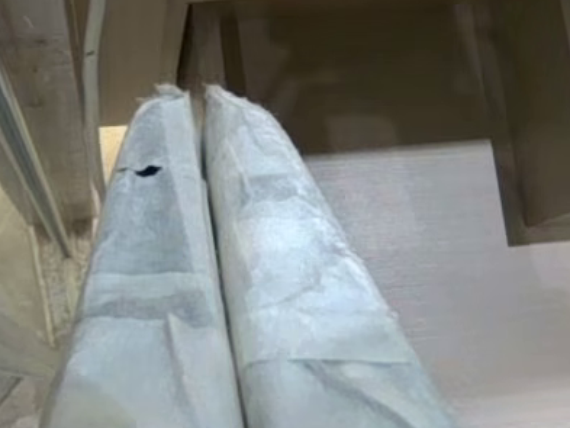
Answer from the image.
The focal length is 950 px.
Measured from the camera, the spot at pixel (x=544, y=335) is 77.4 centimeters away.
The camera sees the spot at pixel (x=472, y=18) at a depth of 78.8 centimeters.
The distance from the camera to the spot at pixel (x=415, y=219) is 76.6 centimeters.
